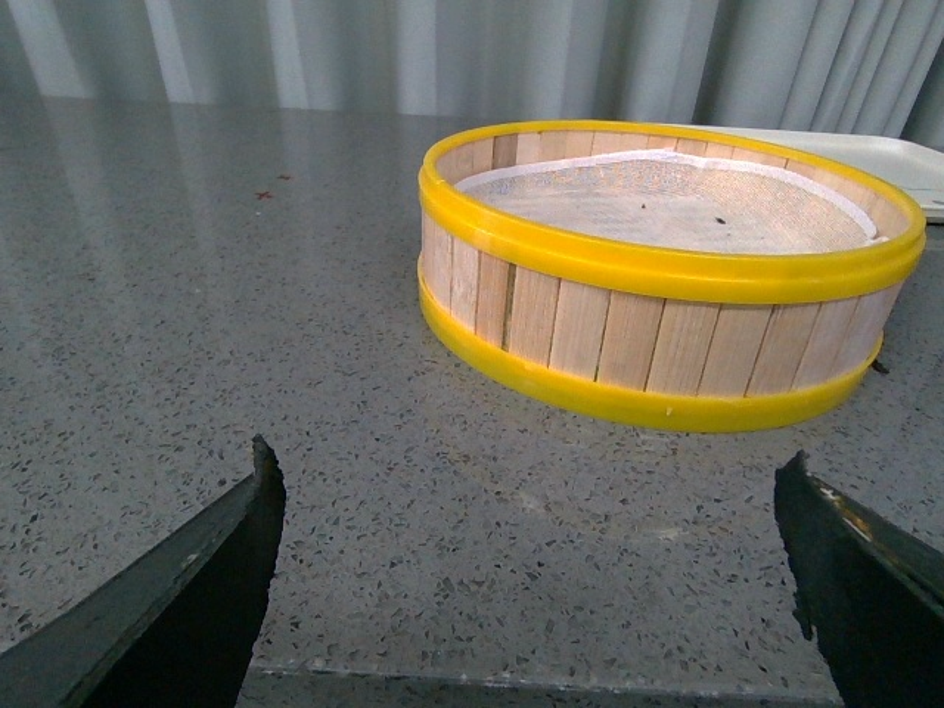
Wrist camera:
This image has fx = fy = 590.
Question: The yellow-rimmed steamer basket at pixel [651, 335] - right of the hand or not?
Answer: yep

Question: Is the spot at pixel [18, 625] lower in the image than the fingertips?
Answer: yep

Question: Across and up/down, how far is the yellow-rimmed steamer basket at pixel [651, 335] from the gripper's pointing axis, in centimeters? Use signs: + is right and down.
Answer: 5.2, 2.2

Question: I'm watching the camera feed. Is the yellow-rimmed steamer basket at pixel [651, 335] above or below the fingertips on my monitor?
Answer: above

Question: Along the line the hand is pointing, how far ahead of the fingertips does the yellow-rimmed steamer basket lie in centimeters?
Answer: 10.0

